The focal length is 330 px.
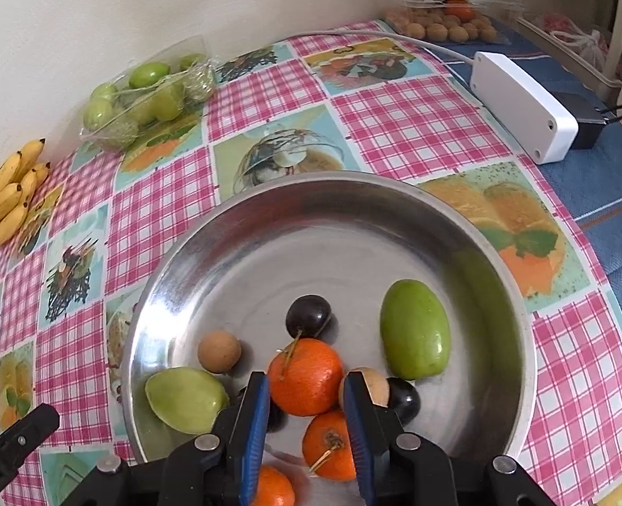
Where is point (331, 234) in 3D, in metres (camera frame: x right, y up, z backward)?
(0.013, 0.013, -0.216)

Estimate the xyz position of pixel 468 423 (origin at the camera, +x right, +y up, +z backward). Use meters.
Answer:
(0.086, -0.088, -0.140)

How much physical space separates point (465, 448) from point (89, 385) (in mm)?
280

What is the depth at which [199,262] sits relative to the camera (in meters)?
0.211

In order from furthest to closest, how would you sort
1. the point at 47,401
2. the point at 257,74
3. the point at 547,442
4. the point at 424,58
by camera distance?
1. the point at 257,74
2. the point at 424,58
3. the point at 47,401
4. the point at 547,442

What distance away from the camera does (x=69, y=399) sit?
0.206 meters

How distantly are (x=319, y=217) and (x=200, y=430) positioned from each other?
15.2 centimetres

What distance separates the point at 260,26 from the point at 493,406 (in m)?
0.496

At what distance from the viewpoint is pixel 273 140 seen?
28.2 centimetres

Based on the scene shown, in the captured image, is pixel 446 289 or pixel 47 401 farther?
pixel 47 401

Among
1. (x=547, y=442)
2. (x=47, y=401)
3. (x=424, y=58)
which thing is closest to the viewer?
(x=547, y=442)

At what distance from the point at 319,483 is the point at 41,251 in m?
0.414

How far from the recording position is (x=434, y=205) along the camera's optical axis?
6.94 inches

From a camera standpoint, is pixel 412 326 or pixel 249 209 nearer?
pixel 412 326

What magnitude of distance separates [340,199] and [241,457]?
168 millimetres

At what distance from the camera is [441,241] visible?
17.9cm

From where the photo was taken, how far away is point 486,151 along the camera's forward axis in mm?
229

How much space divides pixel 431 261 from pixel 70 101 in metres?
0.542

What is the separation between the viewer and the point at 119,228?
0.921ft

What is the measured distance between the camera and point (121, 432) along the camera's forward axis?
0.600 ft

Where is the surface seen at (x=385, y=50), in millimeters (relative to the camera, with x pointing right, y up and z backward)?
(90, 248, -330)

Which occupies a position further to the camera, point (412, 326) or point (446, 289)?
point (446, 289)

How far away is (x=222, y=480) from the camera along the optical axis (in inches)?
2.39
